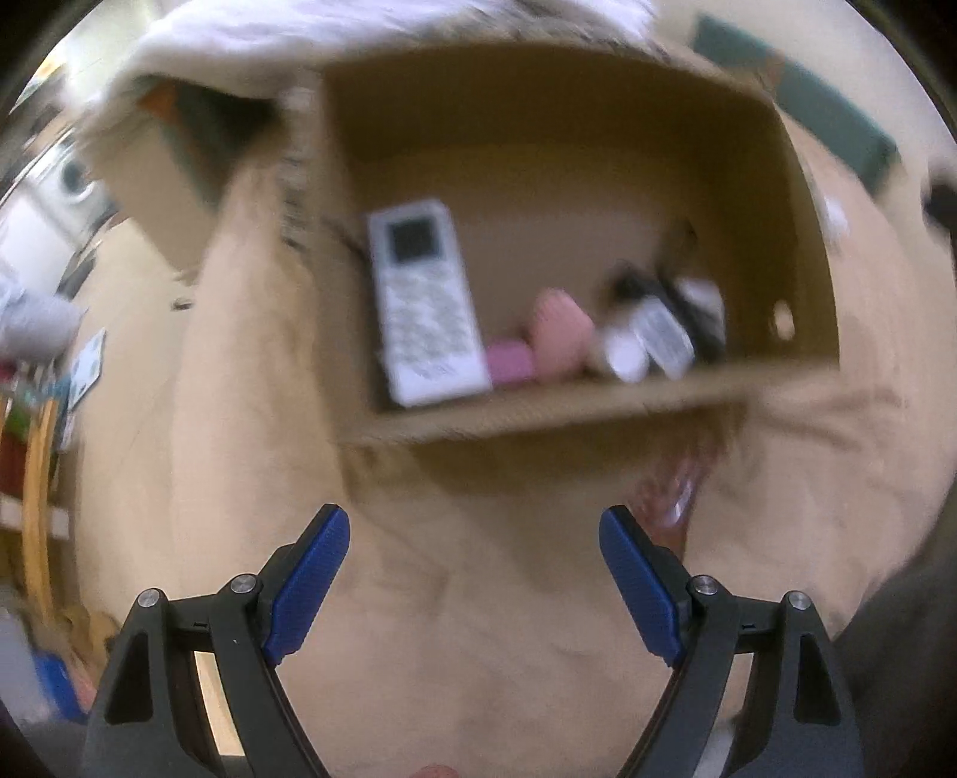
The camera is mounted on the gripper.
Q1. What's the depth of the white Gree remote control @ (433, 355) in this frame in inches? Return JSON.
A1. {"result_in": 7}

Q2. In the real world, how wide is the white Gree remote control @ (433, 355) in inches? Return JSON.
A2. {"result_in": 2}

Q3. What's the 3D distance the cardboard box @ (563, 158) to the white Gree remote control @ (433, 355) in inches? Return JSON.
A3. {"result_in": 7}

